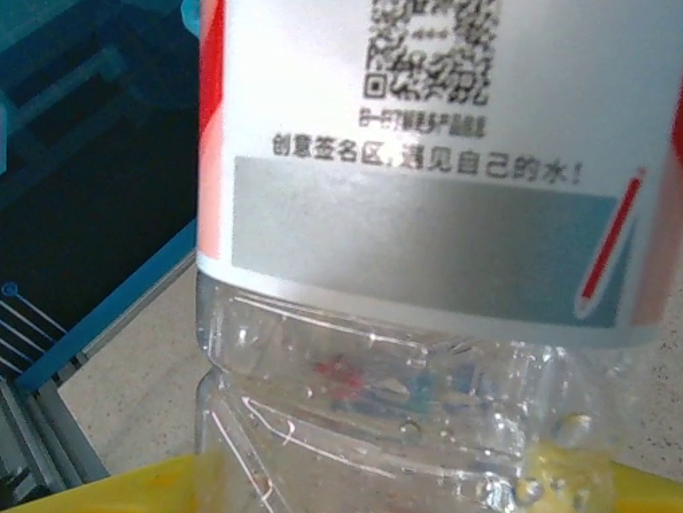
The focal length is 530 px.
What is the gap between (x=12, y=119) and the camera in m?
0.613

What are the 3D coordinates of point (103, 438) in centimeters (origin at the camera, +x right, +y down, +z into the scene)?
(-25.2, 19.3, 55.4)

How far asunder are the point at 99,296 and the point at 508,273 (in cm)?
78.1

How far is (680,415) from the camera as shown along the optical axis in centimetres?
35.7

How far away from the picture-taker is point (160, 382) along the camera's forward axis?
1.898 ft

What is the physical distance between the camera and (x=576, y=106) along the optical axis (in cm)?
5.0

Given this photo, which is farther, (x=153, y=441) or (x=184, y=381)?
(x=184, y=381)

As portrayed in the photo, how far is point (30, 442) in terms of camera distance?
59.5 cm

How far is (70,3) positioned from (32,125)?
5.69 inches

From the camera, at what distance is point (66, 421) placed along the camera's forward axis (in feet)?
1.984

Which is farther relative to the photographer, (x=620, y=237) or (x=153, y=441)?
(x=153, y=441)

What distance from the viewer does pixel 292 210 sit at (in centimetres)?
5.9

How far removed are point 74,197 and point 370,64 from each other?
0.720 m

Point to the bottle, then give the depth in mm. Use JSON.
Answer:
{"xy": [456, 154], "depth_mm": 52}

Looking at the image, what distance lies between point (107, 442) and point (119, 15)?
0.498 metres

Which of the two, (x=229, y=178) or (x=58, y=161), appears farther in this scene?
(x=58, y=161)

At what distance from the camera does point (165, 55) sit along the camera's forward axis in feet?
2.305

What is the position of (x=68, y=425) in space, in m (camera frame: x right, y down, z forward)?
(-0.311, 0.193, 0.597)
